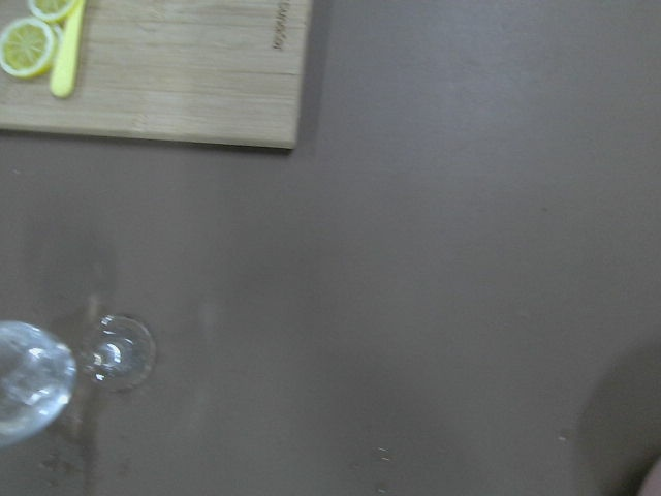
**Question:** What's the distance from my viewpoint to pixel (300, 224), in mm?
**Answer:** Approx. 434 millimeters

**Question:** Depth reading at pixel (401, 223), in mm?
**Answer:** Approx. 426 millimeters

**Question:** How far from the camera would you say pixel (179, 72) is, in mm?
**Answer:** Approx. 442 millimeters

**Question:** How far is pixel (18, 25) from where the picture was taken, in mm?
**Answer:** Approx. 452 millimeters

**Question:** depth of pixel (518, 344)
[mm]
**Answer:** Approx. 408 millimeters

